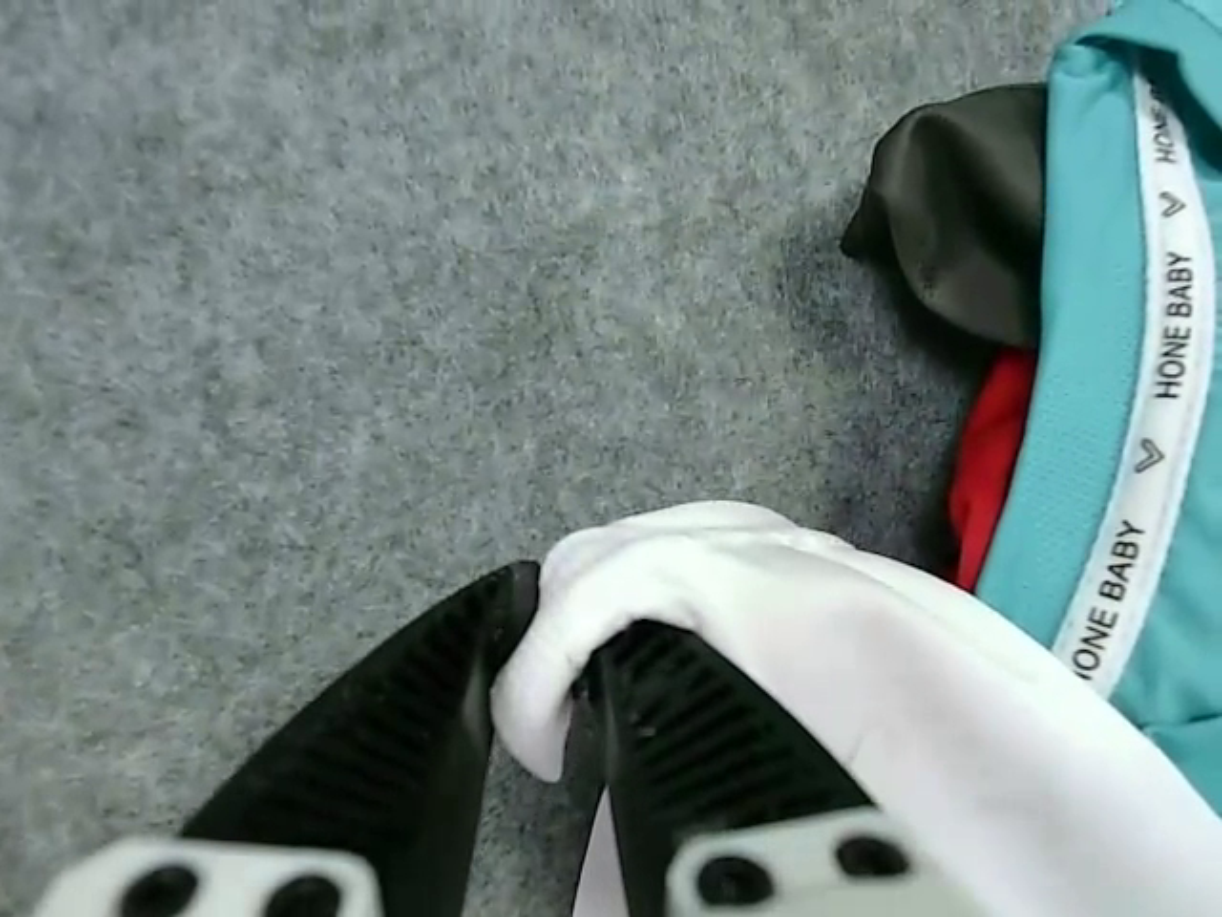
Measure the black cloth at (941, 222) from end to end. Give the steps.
Actual size: about 3.9 cm
Endpoints: (938, 316), (946, 102)
Size in pixels = sqrt((946 - 938)^2 + (316 - 102)^2) = 214 px
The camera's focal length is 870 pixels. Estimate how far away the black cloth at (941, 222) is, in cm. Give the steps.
Depth = focal length * actual size / size in pixels = 870 * 3.9 / 214 = 15.9 cm
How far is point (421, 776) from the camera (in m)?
0.088
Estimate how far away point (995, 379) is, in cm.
17.5
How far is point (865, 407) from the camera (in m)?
0.191
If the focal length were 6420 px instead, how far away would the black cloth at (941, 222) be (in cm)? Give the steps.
Depth = focal length * actual size / size in pixels = 6420 * 3.9 / 214 = 117.0 cm
